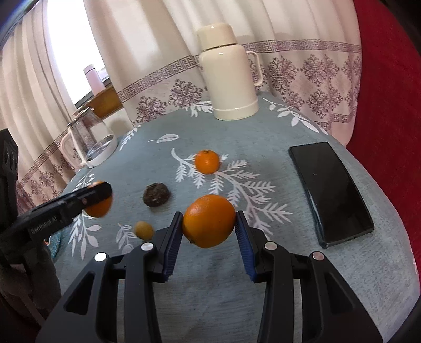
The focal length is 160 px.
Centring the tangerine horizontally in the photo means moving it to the right.
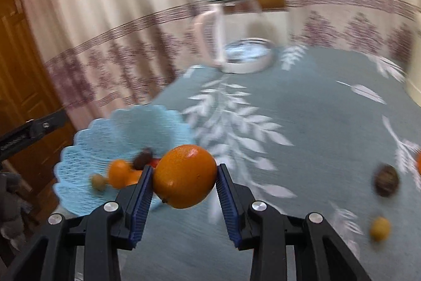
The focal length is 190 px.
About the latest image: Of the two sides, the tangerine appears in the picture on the left.
